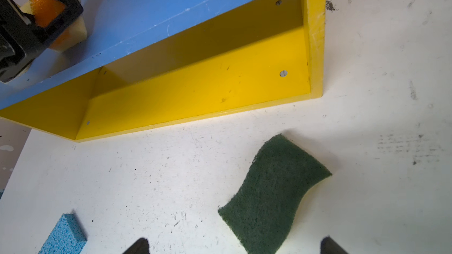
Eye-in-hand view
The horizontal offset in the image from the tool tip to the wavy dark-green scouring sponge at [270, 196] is 3.6 cm to the right.
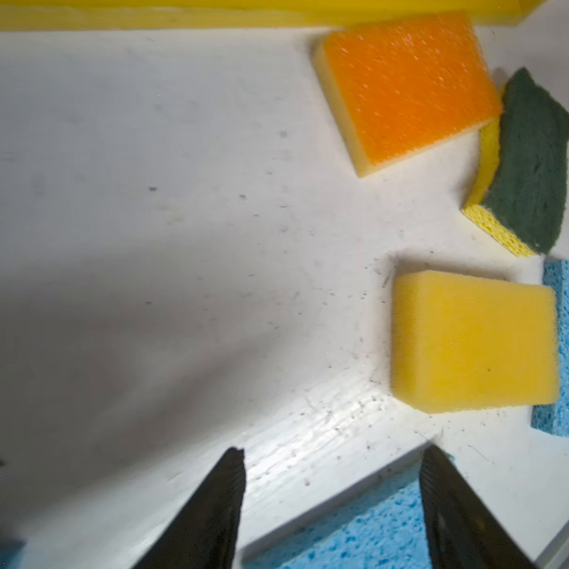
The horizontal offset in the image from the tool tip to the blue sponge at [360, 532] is 1.4 cm to the right.
